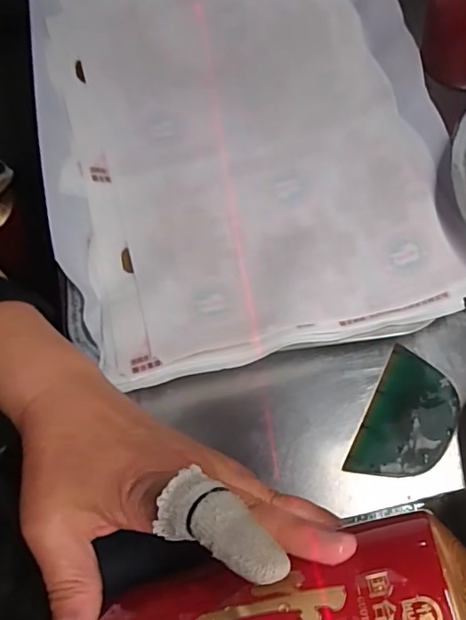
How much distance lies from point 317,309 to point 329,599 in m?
0.202

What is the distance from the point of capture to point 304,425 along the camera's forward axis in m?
0.348

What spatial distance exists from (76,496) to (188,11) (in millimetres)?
410

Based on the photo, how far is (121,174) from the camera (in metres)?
0.440

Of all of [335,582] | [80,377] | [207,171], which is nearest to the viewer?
[335,582]

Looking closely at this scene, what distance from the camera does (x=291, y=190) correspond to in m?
0.425

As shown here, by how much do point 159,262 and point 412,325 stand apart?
7.23 inches

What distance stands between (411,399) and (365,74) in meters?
0.271

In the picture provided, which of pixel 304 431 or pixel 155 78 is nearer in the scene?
pixel 304 431

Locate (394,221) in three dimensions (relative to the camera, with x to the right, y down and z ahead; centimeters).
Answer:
(11.7, -6.1, 38.6)

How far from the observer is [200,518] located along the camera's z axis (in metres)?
0.190

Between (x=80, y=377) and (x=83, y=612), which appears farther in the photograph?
(x=80, y=377)

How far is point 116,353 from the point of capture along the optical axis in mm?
362

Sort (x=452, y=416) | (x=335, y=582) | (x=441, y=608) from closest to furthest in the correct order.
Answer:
(x=441, y=608), (x=335, y=582), (x=452, y=416)

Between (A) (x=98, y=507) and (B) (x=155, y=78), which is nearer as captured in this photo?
(A) (x=98, y=507)

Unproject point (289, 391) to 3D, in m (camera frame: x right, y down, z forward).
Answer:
(0.039, 0.057, 0.360)

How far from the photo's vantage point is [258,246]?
0.399 meters

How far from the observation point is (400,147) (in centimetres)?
41.1

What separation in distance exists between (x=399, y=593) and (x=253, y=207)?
306 millimetres

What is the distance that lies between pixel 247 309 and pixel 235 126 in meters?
0.168

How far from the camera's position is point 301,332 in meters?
0.344

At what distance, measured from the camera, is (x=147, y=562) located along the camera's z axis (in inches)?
10.77

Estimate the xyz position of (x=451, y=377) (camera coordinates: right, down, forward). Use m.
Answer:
(0.151, 0.047, 0.349)
